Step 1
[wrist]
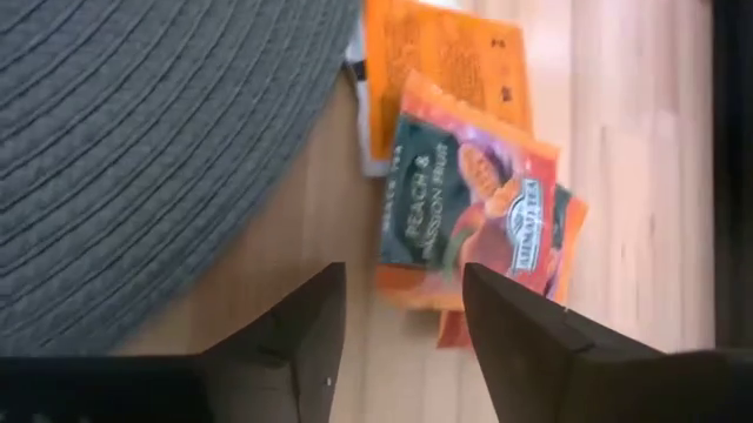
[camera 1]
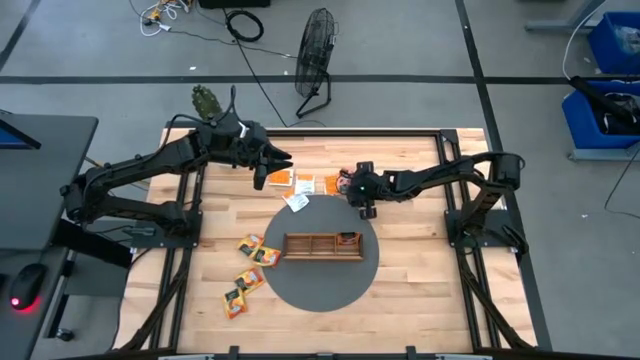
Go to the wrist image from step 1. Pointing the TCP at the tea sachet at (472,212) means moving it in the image up.
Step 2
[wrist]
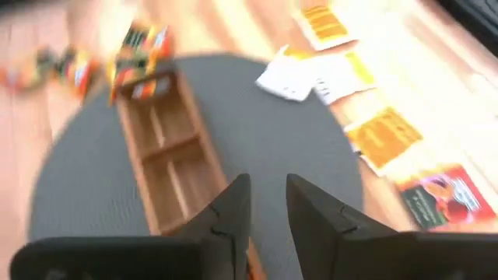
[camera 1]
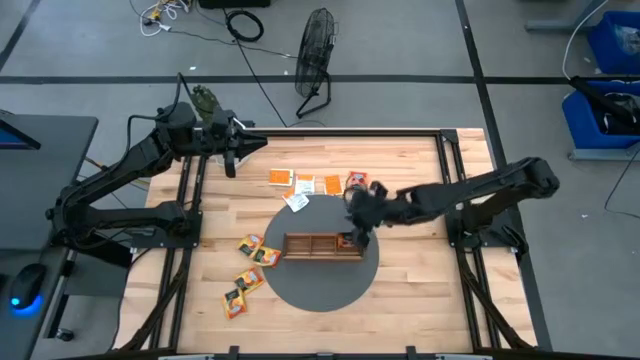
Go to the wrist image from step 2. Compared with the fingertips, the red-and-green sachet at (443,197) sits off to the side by one hundred ninety-seven millimetres right.
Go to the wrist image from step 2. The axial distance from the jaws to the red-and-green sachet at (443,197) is one hundred thirty millimetres.
